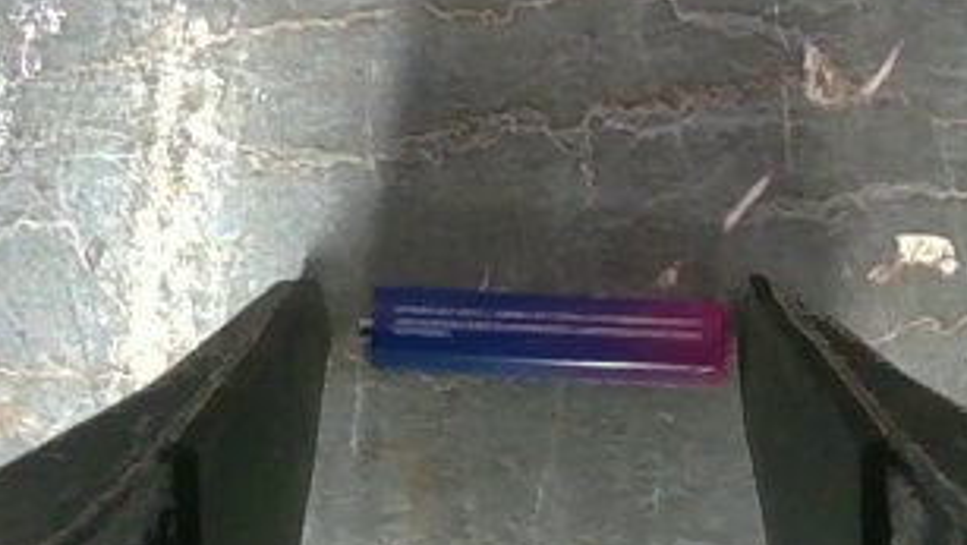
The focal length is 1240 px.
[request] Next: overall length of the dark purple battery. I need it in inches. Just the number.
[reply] 1.7
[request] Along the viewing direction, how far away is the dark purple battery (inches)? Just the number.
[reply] 5.8
